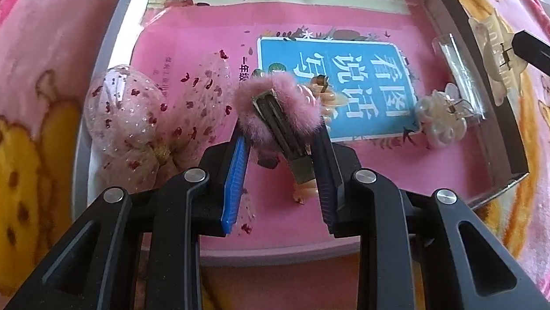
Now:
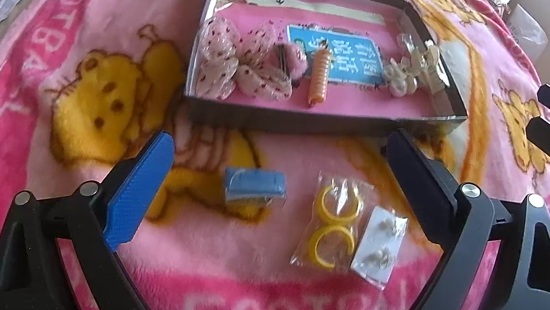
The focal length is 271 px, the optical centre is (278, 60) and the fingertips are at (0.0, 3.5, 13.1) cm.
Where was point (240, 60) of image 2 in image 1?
[168, 144]
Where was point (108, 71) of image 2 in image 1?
[11, 153]
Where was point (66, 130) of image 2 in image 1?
out of view
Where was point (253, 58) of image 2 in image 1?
[191, 138]
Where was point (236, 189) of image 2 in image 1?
out of view
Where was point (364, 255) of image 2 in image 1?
out of view
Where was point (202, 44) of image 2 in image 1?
[95, 128]
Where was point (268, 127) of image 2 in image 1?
[231, 264]
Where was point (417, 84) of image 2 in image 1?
[466, 124]
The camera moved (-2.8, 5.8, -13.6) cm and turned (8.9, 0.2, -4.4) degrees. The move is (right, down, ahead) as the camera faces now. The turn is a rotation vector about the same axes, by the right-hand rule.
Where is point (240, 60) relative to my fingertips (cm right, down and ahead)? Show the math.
Match in image 1: (168, 144)
Lens distortion: noticeable, but triangulation still works here
Corrected for the turn = (168, 144) rotated by (-8.9, -0.2, 4.4) degrees = (152, 183)
Shift in y = 183 - 60 = 123 px
Pixels from centre = 183 - 60 = 123 px
Depth = (focal length * move down - pixels from centre * move ahead) / shift = (271 * 5.8 - 123 * (-13.6)) / 123 = (1571.8 - (-1672.8)) / 123 = 3244.6 / 123 = 26.4 cm
Right of the camera = (x - centre x) * depth / focal length = (240 - 278) * 26.4 / 271 = -3.7 cm
Down from the camera = (y - centre y) * depth / focal length = (60 - 60) * 26.4 / 271 = 0.0 cm
From the fingertips = (right, down, depth) - fingertips = (-3.7, 0.0, 26.4) - (0.0, 3.5, 13.1) = (-3.7, -3.5, 13.3) cm
Between the fingers? no
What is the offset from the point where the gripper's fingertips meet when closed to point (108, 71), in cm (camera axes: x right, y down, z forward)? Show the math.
Match in image 1: (11, 153)
Lens distortion: too large to triangulate
Estimated depth: about 23.6 cm
Right of the camera: about -17.2 cm
Down from the camera: about 1.2 cm
From the fingertips = (right, down, depth) - fingertips = (-17.2, 1.2, 23.6) - (0.0, 3.5, 13.1) = (-17.2, -2.3, 10.5) cm
Between the fingers? no
